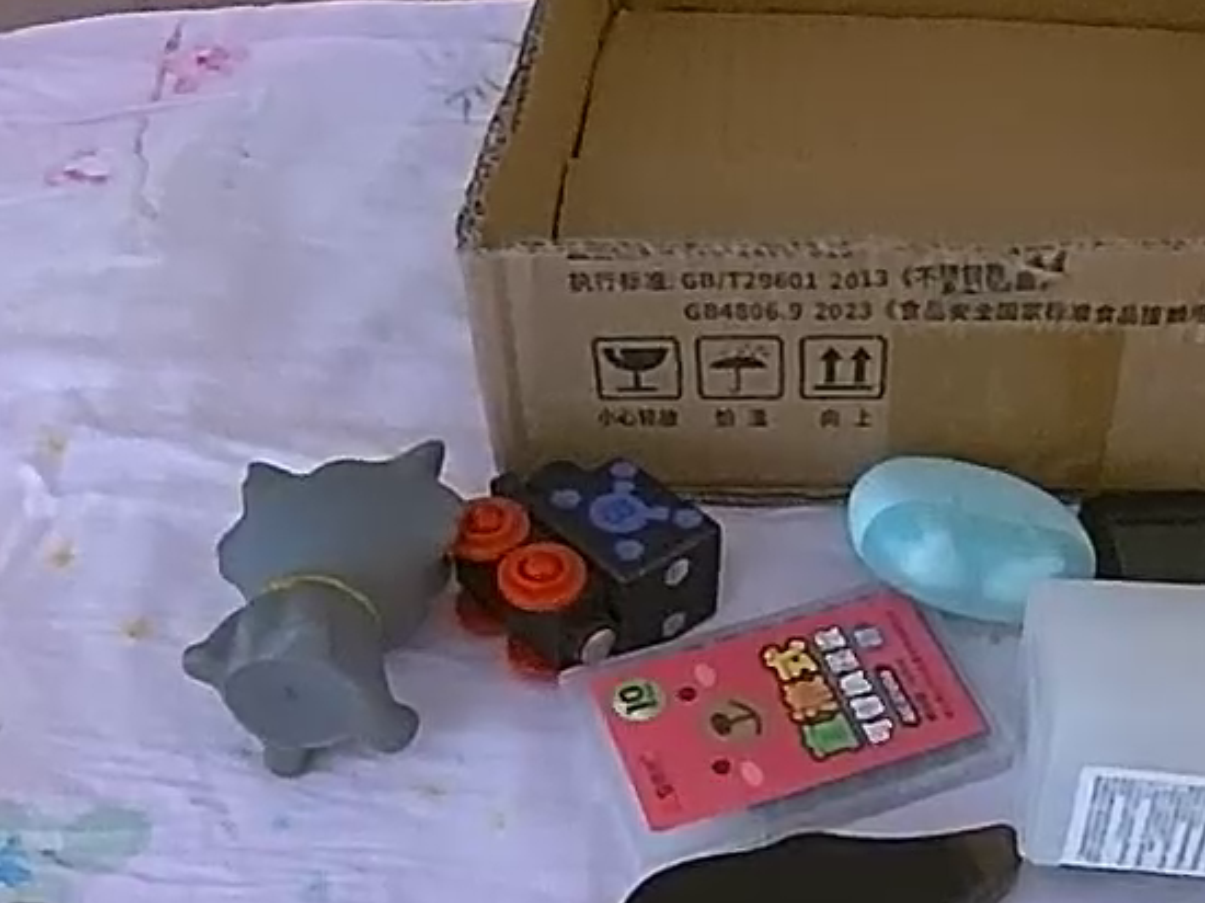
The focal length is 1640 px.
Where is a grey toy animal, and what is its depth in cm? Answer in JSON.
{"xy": [314, 612], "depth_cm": 33.4}
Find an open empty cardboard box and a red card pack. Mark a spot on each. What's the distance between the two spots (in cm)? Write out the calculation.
Open empty cardboard box: pixel (993, 360), depth: about 37.3 cm
Red card pack: pixel (789, 711), depth: about 35.3 cm
Offset across the image: about 9.4 cm
Depth offset = 37.3 - 35.3 = 2.0 cm
Distance = sqrt(offset across the image^2 + depth offset^2) = sqrt(9.4^2 + 2.0^2) = 9.6 cm
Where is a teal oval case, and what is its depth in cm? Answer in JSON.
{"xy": [960, 535], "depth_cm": 36.0}
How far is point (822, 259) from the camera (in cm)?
35.7
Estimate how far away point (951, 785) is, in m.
0.347
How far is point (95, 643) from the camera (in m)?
0.387
